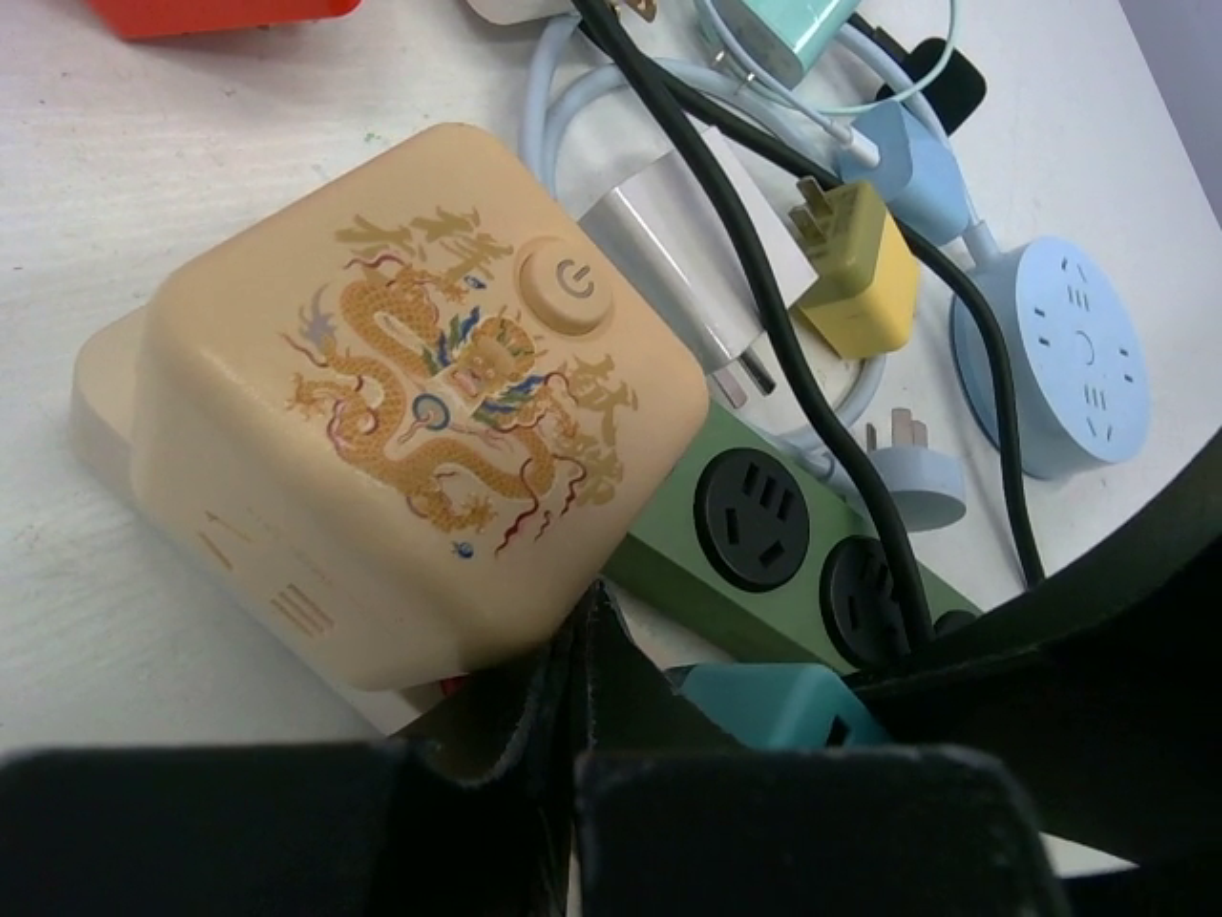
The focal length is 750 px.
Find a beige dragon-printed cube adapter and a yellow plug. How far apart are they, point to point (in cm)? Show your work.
Beige dragon-printed cube adapter: at (401, 409), depth ≈ 8.4 cm
Yellow plug: at (860, 304), depth ≈ 24.2 cm
Difference across the image ≈ 11.2 cm
Depth difference = 24.2 - 8.4 = 15.8 cm
Distance = √(difference across the image² + depth difference²) = √(11.2² + 15.8²) = 19.4 cm
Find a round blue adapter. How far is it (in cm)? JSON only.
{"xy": [1072, 339], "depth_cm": 31.0}
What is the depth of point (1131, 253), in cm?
43.2
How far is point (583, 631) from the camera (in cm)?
11.2
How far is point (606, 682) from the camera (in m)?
0.09
